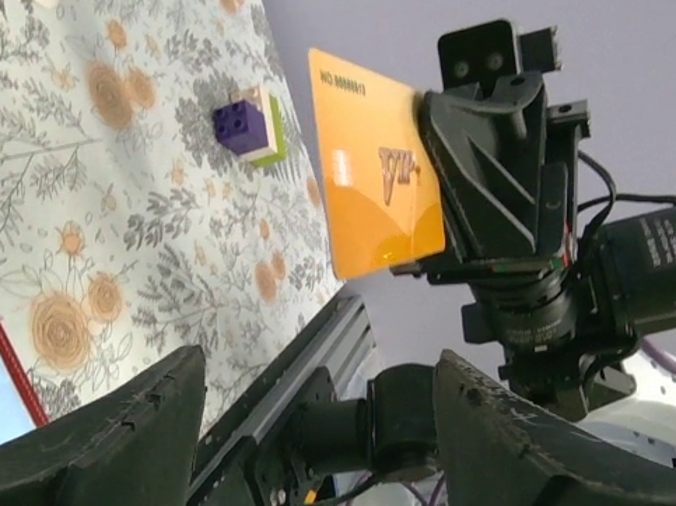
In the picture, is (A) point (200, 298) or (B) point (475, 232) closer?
(B) point (475, 232)

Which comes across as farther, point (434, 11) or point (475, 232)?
point (434, 11)

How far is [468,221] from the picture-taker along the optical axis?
0.750 feet

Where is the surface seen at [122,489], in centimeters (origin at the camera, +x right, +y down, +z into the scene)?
(-3.2, 3.5, 8.5)

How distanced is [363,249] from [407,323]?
2.195ft

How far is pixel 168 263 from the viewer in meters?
0.417

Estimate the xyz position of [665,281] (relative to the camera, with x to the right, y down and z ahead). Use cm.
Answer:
(16.2, 1.4, 30.0)

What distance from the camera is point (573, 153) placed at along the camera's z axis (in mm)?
287

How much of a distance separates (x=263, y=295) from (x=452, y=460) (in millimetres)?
438

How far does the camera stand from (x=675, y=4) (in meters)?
0.648

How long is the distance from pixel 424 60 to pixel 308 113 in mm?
154

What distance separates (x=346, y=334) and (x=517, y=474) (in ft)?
2.111

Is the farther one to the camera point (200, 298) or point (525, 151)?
point (200, 298)

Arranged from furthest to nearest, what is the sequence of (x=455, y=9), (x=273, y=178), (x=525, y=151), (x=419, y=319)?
1. (x=419, y=319)
2. (x=455, y=9)
3. (x=273, y=178)
4. (x=525, y=151)

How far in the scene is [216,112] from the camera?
538 mm

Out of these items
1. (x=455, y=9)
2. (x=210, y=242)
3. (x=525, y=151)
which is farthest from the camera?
(x=455, y=9)

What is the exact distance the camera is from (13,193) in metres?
0.301

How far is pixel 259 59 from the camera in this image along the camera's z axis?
0.679 metres

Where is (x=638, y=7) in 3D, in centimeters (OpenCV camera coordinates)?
(31.9, -26.0, 65.7)

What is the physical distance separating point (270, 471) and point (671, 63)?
1.933ft

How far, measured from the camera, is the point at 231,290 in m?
0.493

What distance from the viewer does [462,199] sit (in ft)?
0.721

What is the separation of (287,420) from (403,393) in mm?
105
